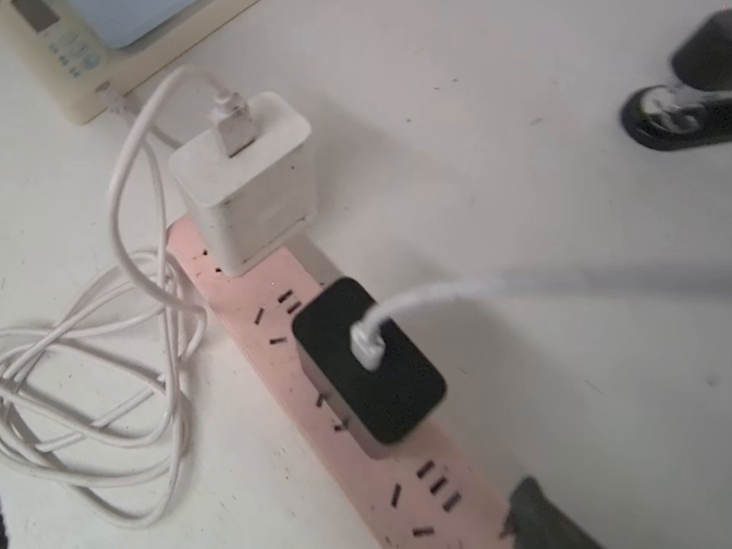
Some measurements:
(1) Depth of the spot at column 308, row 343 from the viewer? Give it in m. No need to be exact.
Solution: 0.17 metres.
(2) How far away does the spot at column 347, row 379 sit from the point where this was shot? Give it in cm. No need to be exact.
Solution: 17 centimetres.
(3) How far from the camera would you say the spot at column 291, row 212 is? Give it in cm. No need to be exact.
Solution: 23 centimetres.
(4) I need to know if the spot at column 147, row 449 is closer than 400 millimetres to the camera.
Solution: Yes.
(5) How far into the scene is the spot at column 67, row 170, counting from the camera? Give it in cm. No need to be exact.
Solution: 28 centimetres.
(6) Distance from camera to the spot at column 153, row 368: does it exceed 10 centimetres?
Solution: Yes.
